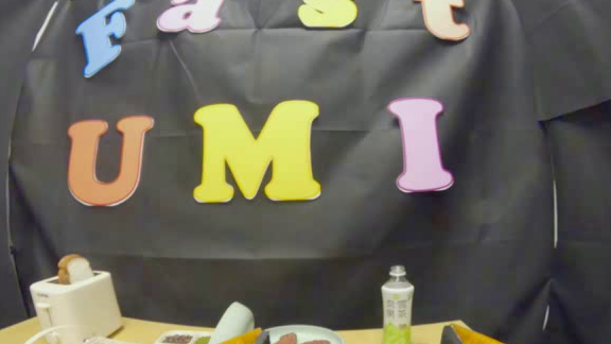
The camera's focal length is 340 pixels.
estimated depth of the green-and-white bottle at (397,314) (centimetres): 55.6
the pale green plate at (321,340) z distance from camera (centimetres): 65.3
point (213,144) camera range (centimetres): 93.7
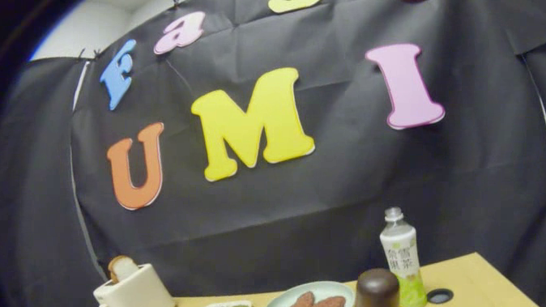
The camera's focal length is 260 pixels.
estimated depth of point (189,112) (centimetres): 83.7
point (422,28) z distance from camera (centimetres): 65.8
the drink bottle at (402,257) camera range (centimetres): 33.2
